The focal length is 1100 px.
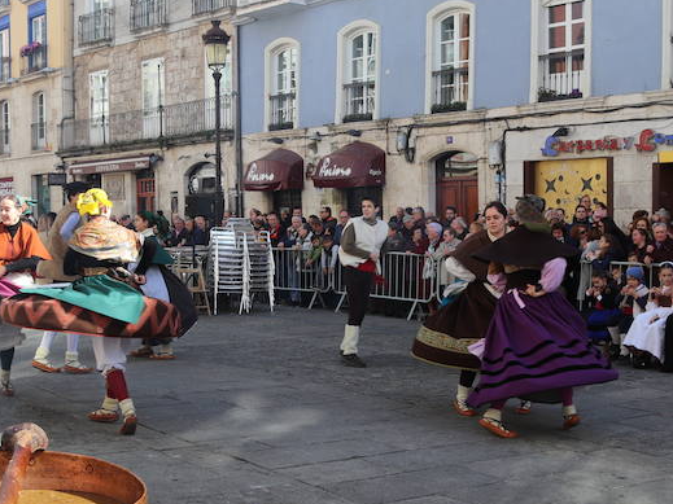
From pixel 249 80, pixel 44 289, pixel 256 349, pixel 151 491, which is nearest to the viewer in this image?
pixel 151 491

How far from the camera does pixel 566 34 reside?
19154 mm

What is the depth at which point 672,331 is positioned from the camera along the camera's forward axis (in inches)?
440

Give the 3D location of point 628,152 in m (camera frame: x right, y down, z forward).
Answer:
(4.69, -1.60, 17.91)

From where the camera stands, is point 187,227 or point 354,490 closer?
point 354,490

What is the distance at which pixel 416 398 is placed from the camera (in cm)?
935

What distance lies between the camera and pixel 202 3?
2771cm

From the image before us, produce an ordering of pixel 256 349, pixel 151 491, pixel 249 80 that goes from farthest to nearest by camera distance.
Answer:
pixel 249 80 → pixel 256 349 → pixel 151 491

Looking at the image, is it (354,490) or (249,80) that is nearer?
(354,490)

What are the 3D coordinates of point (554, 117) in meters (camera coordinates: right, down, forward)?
(3.72, -2.30, 19.02)

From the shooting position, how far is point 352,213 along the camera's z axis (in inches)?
928

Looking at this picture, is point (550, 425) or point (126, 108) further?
point (126, 108)

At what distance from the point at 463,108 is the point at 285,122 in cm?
565

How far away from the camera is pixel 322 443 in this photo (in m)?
7.33

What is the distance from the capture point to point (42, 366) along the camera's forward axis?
33.8 feet

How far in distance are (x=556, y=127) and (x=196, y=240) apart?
6.73 m

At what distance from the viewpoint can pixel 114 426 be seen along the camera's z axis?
25.7 feet

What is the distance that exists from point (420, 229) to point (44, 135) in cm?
2103

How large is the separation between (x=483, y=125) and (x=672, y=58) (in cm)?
395

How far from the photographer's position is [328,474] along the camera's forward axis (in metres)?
6.42

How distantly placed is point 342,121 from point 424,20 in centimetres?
304

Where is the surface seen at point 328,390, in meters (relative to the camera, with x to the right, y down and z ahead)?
(-0.07, 1.22, 9.66)

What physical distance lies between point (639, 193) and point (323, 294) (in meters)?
5.36
